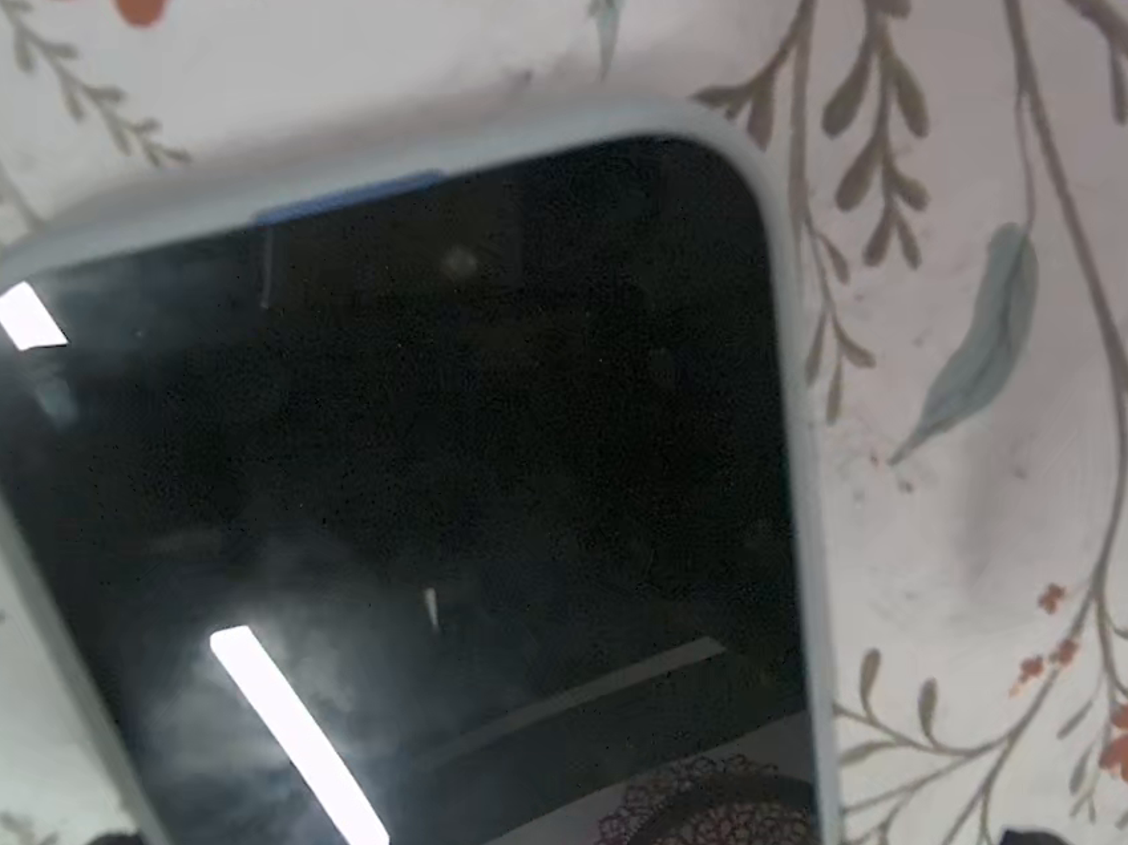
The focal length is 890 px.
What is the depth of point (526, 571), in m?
0.098
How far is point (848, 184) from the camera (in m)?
0.092
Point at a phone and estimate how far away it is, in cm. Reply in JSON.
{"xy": [372, 427], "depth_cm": 8.9}
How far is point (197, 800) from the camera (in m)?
0.100
